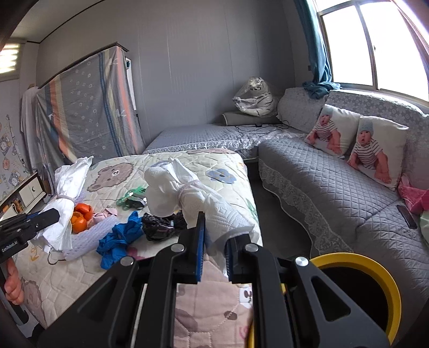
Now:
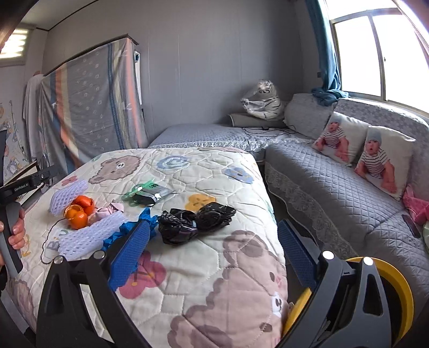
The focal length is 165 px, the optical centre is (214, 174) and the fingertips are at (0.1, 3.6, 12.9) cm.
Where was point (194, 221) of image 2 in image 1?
[172, 220]
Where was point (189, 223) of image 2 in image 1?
[168, 222]
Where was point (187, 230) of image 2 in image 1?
[164, 228]
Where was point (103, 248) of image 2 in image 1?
[99, 246]
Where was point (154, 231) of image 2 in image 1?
[140, 231]
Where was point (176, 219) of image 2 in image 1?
[155, 219]
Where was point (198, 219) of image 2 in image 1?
[176, 219]
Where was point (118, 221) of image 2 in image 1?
[111, 223]
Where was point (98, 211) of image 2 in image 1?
[95, 216]
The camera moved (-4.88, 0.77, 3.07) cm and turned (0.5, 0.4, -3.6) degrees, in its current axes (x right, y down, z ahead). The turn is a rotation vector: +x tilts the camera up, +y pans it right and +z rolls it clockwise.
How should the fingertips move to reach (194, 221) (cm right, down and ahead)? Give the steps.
In image 1: (172, 220)
Lens distortion: too large to triangulate
Depth ~ 23.8 cm
Right of the camera ~ -2.9 cm
Down from the camera ~ 7.0 cm
From the fingertips = (right, down, depth) - fingertips = (-2.9, 7.0, 23.8) - (0.1, 3.6, 12.9) = (-3.0, 3.4, 10.9) cm
Between the fingers? no
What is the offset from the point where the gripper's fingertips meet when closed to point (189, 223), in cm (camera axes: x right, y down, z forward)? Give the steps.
In image 1: (168, 222)
Lens distortion: too large to triangulate
Depth ~ 22.9 cm
Right of the camera ~ -3.6 cm
Down from the camera ~ 7.1 cm
From the fingertips = (right, down, depth) - fingertips = (-3.6, 7.1, 22.9) - (0.1, 3.6, 12.9) = (-3.7, 3.5, 10.0) cm
Between the fingers? no
